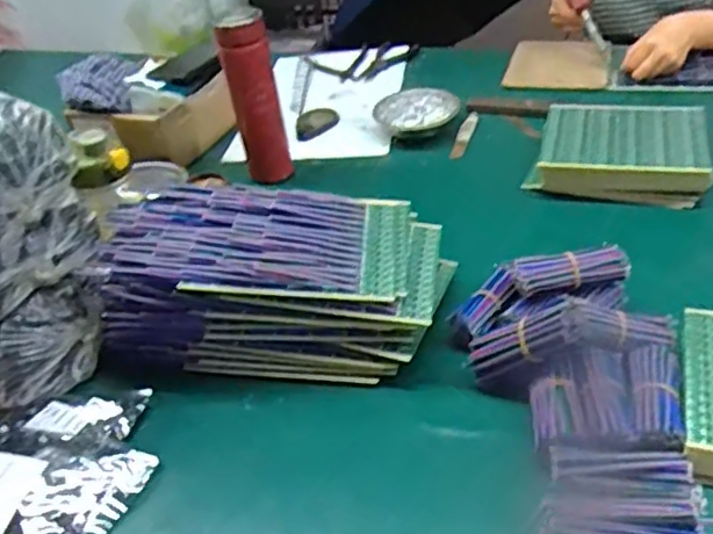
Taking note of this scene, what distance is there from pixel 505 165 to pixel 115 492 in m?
0.623

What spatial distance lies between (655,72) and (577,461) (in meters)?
0.730

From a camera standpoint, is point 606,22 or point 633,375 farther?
point 606,22

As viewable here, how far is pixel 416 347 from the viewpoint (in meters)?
0.632

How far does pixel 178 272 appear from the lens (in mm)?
634

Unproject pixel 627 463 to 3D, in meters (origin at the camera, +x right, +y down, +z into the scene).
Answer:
(0.203, 0.148, 0.513)

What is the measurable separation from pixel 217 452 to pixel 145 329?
0.158m

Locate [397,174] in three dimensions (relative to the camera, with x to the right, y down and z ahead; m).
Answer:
(0.058, -0.128, 0.968)

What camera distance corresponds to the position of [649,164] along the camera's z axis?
0.798 metres

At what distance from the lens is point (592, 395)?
565mm

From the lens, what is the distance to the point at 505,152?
0.941 meters

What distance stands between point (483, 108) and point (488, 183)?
0.158 m

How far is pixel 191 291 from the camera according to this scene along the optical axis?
24.84 inches

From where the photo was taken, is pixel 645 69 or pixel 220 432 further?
pixel 645 69

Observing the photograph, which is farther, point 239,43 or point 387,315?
point 239,43

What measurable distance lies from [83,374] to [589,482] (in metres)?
0.480

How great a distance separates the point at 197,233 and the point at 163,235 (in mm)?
32

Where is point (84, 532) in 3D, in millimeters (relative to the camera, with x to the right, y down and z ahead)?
(-210, 205, 539)

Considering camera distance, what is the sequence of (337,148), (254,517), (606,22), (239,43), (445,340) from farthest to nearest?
(606,22) → (337,148) → (239,43) → (445,340) → (254,517)

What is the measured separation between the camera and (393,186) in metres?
0.957

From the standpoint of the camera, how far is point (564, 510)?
1.615 feet

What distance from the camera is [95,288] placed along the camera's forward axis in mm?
676

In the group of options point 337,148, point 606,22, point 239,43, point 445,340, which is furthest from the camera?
point 606,22
